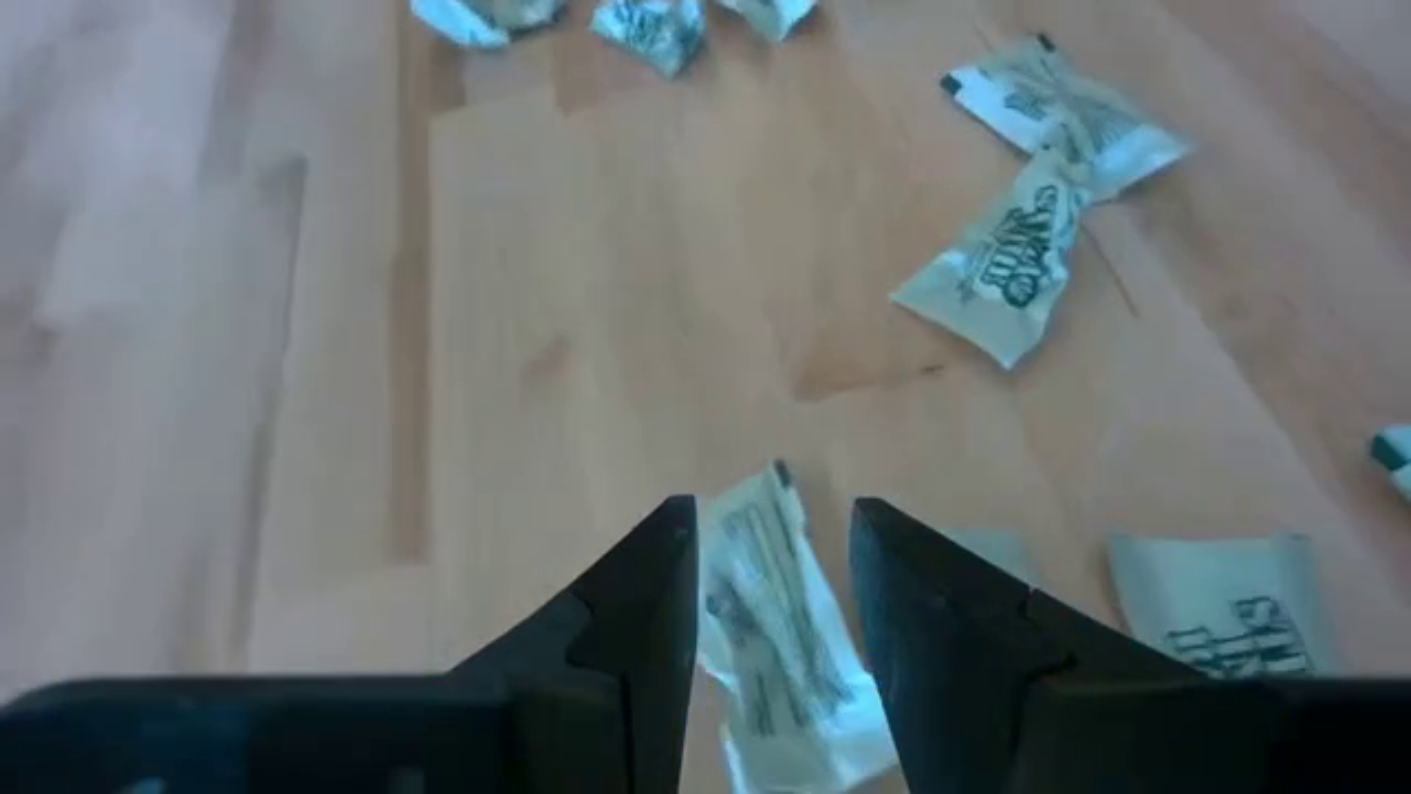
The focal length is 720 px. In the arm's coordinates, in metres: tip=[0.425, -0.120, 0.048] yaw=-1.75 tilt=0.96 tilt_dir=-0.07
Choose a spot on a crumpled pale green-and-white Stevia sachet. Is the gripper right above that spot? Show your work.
Crumpled pale green-and-white Stevia sachet: pixel (777, 642)
Where the gripper would land: (791, 597)
Error right in the image ≈ -0.003 m
Error up in the image ≈ -0.009 m
Image right, in the arm's axes = (cos(yaw), sin(yaw)) = (cos(-1.75), sin(-1.75)) = (-0.178, -0.984)
Image up, in the arm's axes = (-sin(yaw), cos(yaw)) = (0.984, -0.178)
Move = error right × image right + error up × image up = -0.003 × (-0.178, -0.984) + (-0.009) × (0.984, -0.178) = (-0.008, 0.005) m
Target = tip + move = (0.425, -0.120) + (-0.008, 0.005) = (0.417, -0.115) m
Length of the move = √((-0.008)² + 0.005²) = 0.009 m
Lined up (within 0.02 m)? 0.009 < 0.02, so yes
